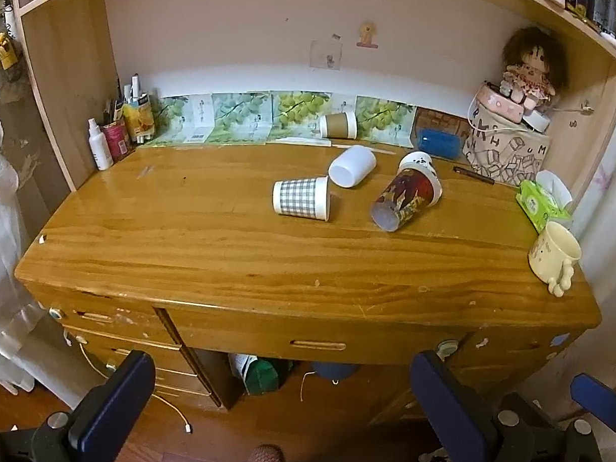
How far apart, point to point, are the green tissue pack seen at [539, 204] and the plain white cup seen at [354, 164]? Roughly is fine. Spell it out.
forty-two centimetres
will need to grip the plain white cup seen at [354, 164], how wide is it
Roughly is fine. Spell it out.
six centimetres
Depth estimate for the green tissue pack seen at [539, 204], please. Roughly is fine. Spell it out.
forty-seven centimetres
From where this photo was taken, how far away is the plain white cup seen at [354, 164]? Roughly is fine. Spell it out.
fifty-three centimetres
